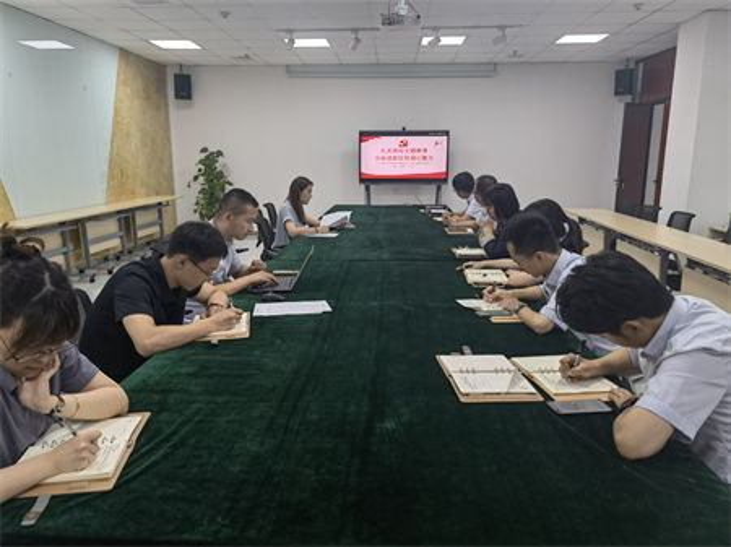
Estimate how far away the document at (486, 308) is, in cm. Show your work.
Endpoints: (455, 300), (510, 314)
True span ≈ 24.7 cm
Span in pixels = √((510 − 455)² + (314 − 300)²) = 57 px
Focal length ≈ 570 px
Depth = focal length × true span / span in pixels = 570 × 24.7 / 57 = 247.0 cm
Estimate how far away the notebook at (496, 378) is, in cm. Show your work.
Endpoints: (436, 356), (543, 400)
True span ≈ 35.4 cm
Span in pixels = √((543 − 436)² + (400 − 356)²) = 116 px
Depth = focal length × true span / span in pixels = 570 × 35.4 / 116 = 173.9 cm
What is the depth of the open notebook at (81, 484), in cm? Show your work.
Endpoints: (40, 496), (149, 412)
True span ≈ 30.5 cm
Span in pixels = √((149 − 40)² + (496 − 412)²) = 138 px
Depth = focal length × true span / span in pixels = 570 × 30.5 / 138 = 126.0 cm
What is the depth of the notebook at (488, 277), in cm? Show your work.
Endpoints: (464, 277), (507, 277)
True span ≈ 23.3 cm
Span in pixels = 507 − 464 = 43 px
Depth = focal length × true span / span in pixels = 570 × 23.3 / 43 = 308.9 cm
